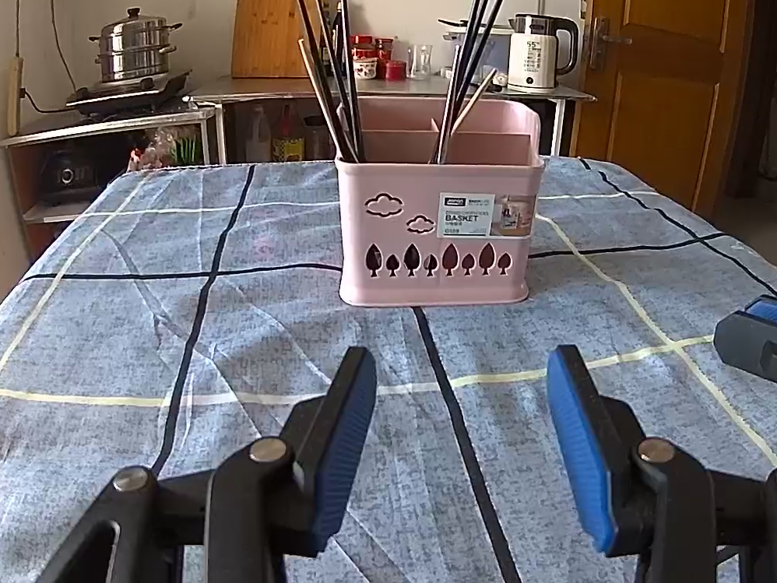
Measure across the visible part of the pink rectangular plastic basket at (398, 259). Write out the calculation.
True size ~ 13.6 cm
Edges: (341, 202), (536, 197)
Size in pixels = sqrt((536 - 341)**2 + (202 - 197)**2) = 195 px
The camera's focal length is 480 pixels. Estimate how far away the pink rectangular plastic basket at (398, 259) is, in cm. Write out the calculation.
Distance from the camera = focal length * true size / size in pixels = 480 * 13.6 / 195 = 33.5 cm
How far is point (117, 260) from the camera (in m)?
0.36
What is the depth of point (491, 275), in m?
0.36
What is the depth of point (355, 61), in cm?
146.4
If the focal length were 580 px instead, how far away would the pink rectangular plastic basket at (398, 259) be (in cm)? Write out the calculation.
Distance from the camera = focal length * true size / size in pixels = 580 * 13.6 / 195 = 40.5 cm
